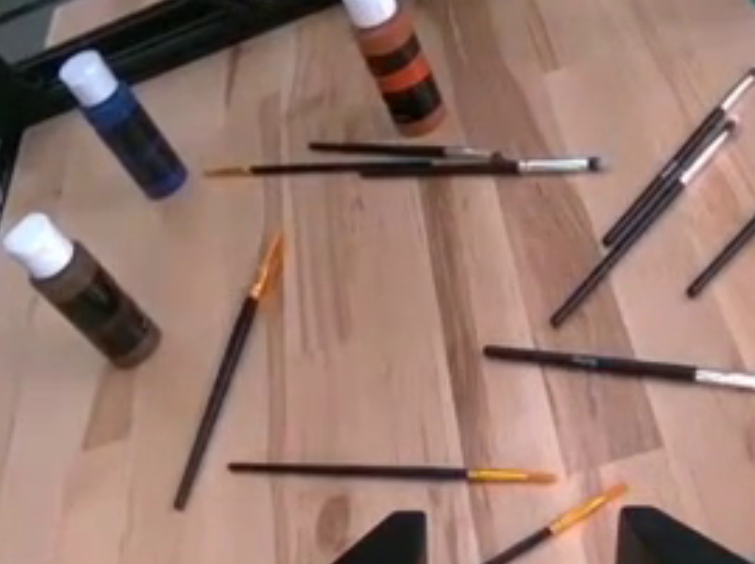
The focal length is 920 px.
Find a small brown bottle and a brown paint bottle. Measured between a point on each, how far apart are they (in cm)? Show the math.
Small brown bottle: pixel (74, 282), depth ~ 46.8 cm
Brown paint bottle: pixel (380, 18), depth ~ 50.1 cm
Difference across the image ~ 21.4 cm
Depth difference = 50.1 - 46.8 = 3.3 cm
Straight-line distance = sqrt(difference across the image**2 + depth difference**2) = sqrt(21.4**2 + 3.3**2) = 21.7 cm
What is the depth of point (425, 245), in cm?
50.4
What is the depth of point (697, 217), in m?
0.46
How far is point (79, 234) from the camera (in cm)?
62.1
